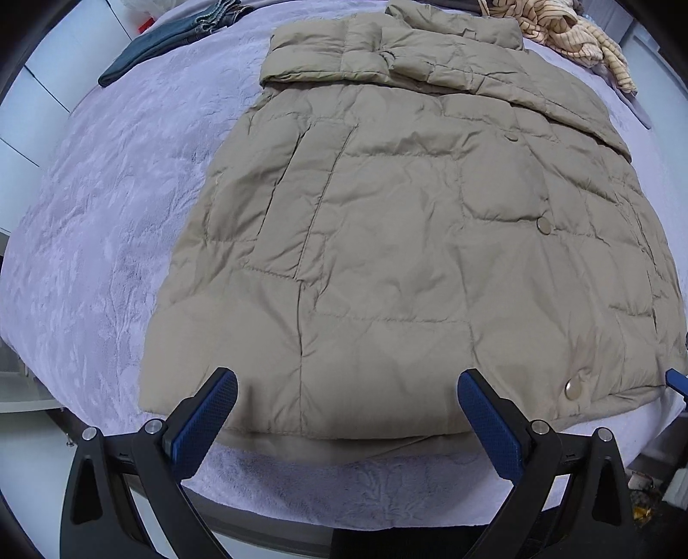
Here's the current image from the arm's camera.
[request] what is distance of the snap buttons near column 545, row 225 to the camera
[reply] 159 millimetres
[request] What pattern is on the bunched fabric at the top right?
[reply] It has a pattern of stripes.
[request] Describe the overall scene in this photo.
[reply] A padded garment is spread out on a pale lavender covering, with a folded dark blue cloth and a bunched, light-coloured fabric near the far edge. Black gripper fingers with blue pads reach in from the bottom of the view. White surfaces show around the edges.
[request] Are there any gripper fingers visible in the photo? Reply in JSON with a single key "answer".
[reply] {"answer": "yes"}
[request] Is it the case that pixel column 277, row 461 is closer to the camera than pixel column 227, row 221?
[reply] Yes
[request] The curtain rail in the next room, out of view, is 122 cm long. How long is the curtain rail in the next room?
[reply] 122 cm
